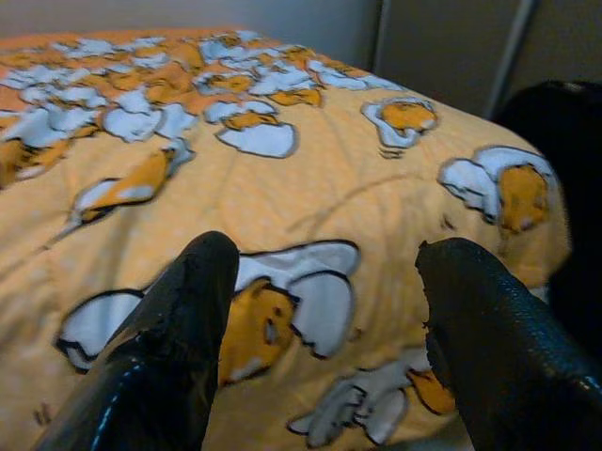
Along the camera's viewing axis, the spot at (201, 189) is 47.2 cm out.
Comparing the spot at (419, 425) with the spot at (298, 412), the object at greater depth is the spot at (419, 425).
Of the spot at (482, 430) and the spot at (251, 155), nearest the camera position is the spot at (482, 430).
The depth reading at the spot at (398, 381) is 56.3 cm.
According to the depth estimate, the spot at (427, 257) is 9.8 cm from the camera.
